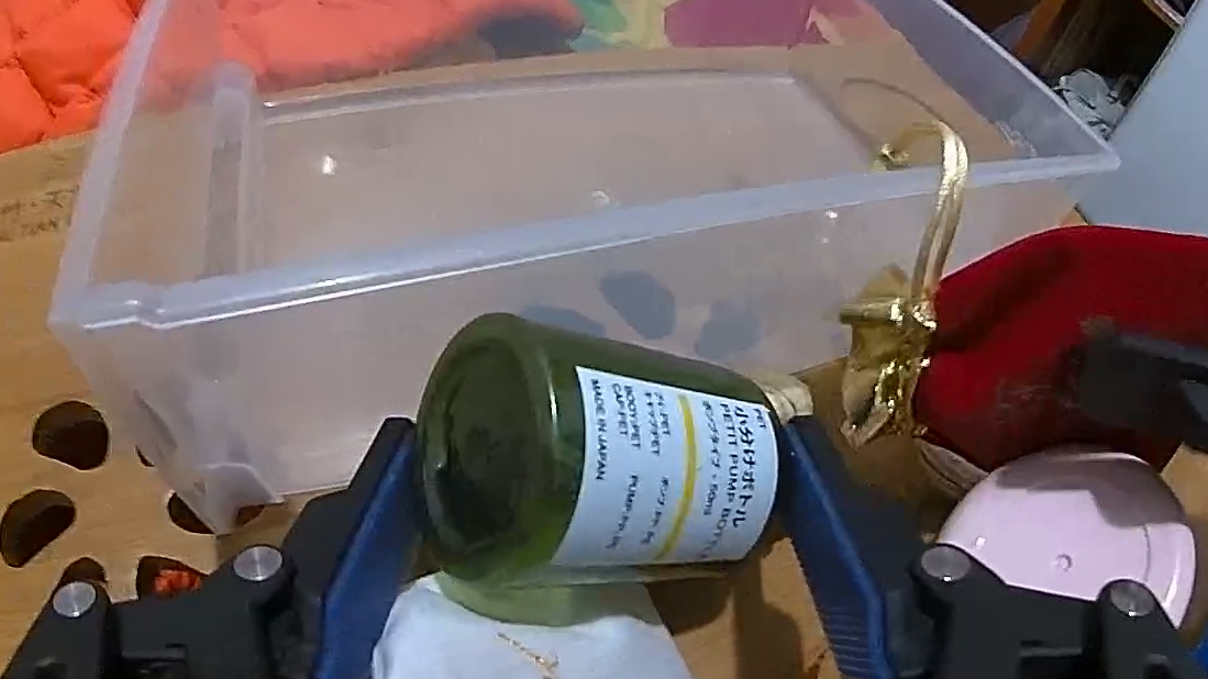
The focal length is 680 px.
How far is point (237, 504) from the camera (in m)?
0.123
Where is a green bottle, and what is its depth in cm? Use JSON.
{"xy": [571, 458], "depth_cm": 8.1}
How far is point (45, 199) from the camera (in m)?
0.174
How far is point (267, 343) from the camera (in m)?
0.090
